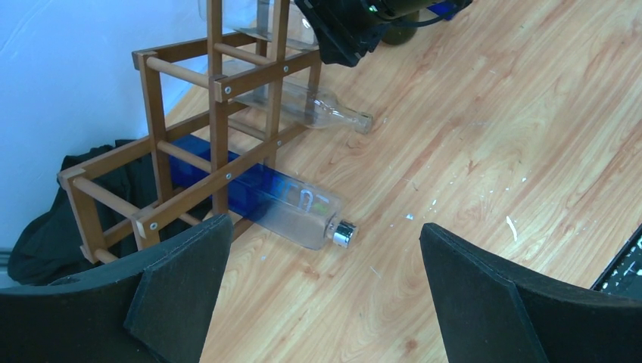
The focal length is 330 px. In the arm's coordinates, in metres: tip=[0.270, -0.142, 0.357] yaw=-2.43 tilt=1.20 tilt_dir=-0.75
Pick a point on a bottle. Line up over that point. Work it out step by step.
Bottle: pixel (288, 206)
Going straight down, the gripper lands at: (389, 270)
Gap right in the picture: about -0.124 m
Gap up in the picture: about 0.079 m
Picture right, in the arm's axes = (cos(yaw), sin(yaw)) = (cos(-2.43), sin(-2.43)) = (-0.757, -0.653)
Picture up, in the arm's axes = (-sin(yaw), cos(yaw)) = (0.653, -0.757)
Move = gap right * picture right + gap up * picture up = -0.124 * (-0.757, -0.653) + 0.079 * (0.653, -0.757) = (0.145, 0.021) m
Target = tip + move = (0.270, -0.142) + (0.145, 0.021) = (0.415, -0.121) m
Distance to move = sqrt(0.145^2 + 0.021^2) = 0.147 m
Lined up before the move (within 0.02 m)? 0.147 >= 0.02, so no
